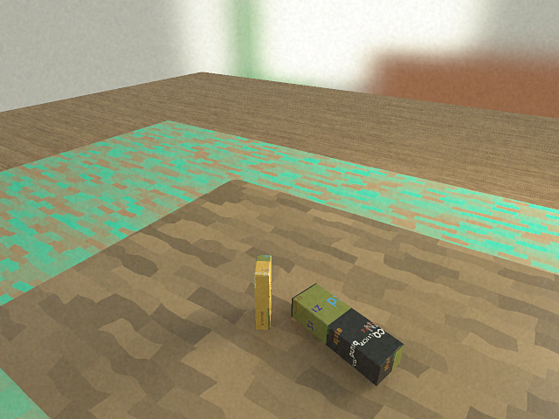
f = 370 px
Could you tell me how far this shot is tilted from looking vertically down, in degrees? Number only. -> 60
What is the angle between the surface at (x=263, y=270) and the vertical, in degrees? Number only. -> 90
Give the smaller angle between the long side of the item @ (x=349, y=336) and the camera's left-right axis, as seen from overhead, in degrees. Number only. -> 49
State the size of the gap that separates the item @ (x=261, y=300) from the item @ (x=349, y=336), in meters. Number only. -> 0.02
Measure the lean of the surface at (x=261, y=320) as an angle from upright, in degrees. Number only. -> 0
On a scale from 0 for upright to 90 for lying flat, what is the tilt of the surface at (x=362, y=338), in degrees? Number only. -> 90
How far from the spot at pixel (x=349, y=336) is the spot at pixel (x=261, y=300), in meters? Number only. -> 0.09
